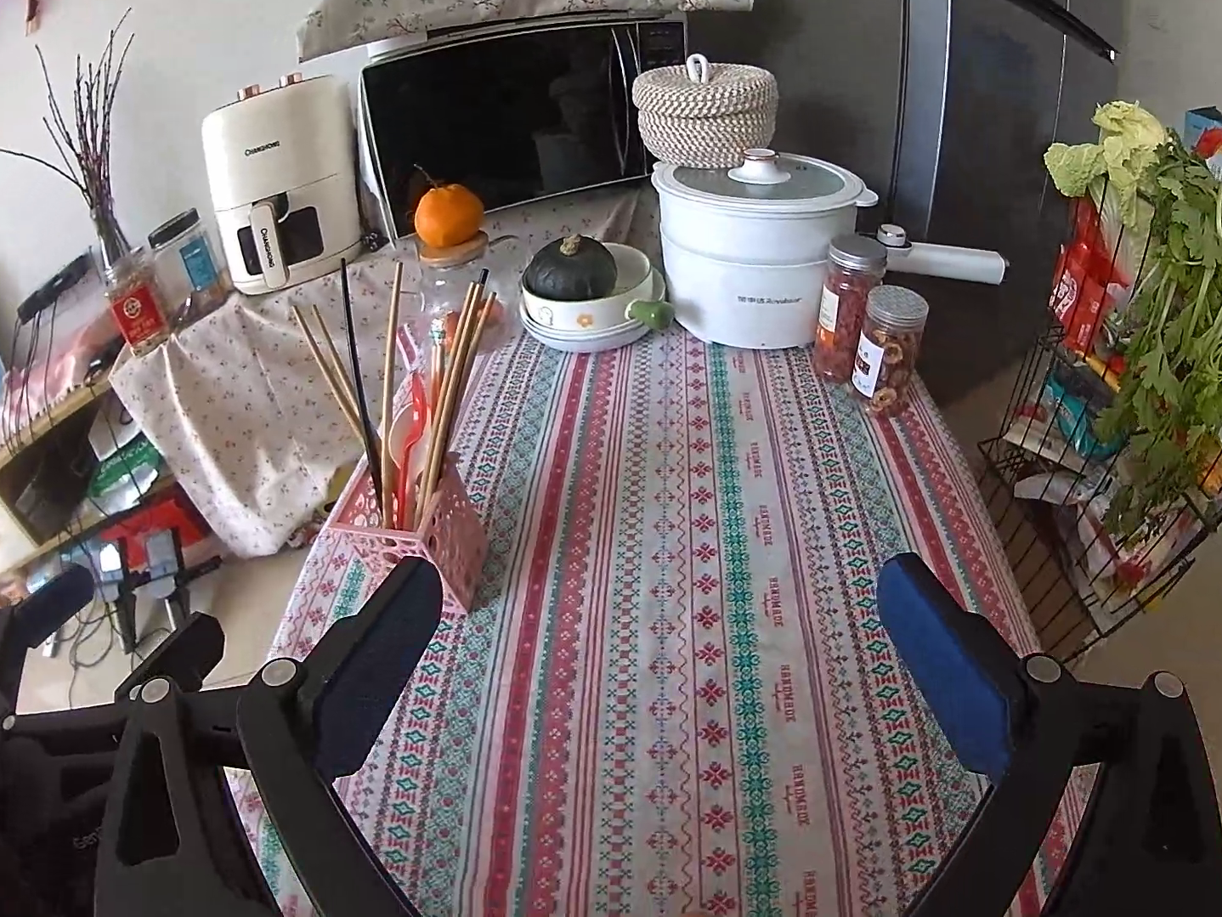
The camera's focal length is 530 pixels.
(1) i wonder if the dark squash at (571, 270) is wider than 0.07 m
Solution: yes
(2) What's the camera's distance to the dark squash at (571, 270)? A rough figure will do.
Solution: 54 cm
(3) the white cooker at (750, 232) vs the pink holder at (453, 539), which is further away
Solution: the white cooker
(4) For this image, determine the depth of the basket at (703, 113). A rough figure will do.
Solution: 48 cm
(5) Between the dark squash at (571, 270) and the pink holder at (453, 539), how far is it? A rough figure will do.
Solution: 32 cm
